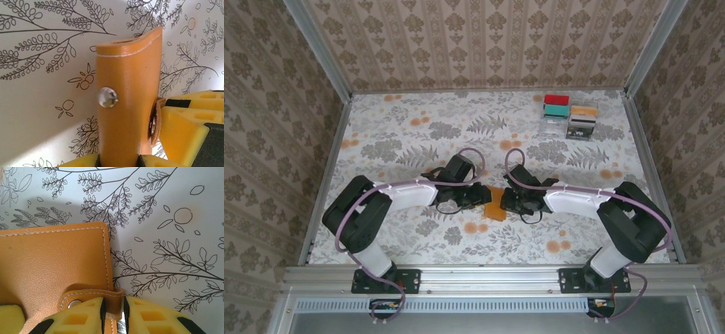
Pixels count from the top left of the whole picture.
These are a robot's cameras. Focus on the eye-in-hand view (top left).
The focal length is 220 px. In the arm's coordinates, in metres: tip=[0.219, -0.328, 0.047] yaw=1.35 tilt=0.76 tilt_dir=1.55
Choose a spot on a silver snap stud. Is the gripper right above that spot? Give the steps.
Silver snap stud: at (107, 97)
Going straight down, the gripper lands at: (120, 164)
Gap right in the image ~ -0.010 m
Gap up in the image ~ 0.034 m
Image right, in the arm's axes = (cos(yaw), sin(yaw)) = (cos(1.35), sin(1.35)) = (0.219, 0.976)
Image up, in the arm's axes = (-sin(yaw), cos(yaw)) = (-0.976, 0.219)
Move = gap right * image right + gap up * image up = -0.010 * (0.219, 0.976) + 0.034 * (-0.976, 0.219) = (-0.035, -0.002) m
Goal = tip + move = (0.219, -0.328) + (-0.035, -0.002) = (0.184, -0.330) m
Length of the move = sqrt((-0.035)**2 + (-0.002)**2) = 0.035 m
Lined up (within 0.02 m)? 0.035 >= 0.02, so no
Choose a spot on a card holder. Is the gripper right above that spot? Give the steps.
Card holder: at (129, 77)
Going straight down, the gripper lands at: (120, 164)
Gap right in the image ~ -0.003 m
Gap up in the image ~ 0.040 m
Image right, in the arm's axes = (cos(yaw), sin(yaw)) = (cos(1.35), sin(1.35)) = (0.219, 0.976)
Image up, in the arm's axes = (-sin(yaw), cos(yaw)) = (-0.976, 0.219)
Move = gap right * image right + gap up * image up = -0.003 * (0.219, 0.976) + 0.040 * (-0.976, 0.219) = (-0.040, 0.006) m
Goal = tip + move = (0.219, -0.328) + (-0.040, 0.006) = (0.179, -0.322) m
Length of the move = sqrt((-0.040)**2 + 0.006**2) = 0.040 m
Lined up (within 0.02 m)? 0.040 >= 0.02, so no
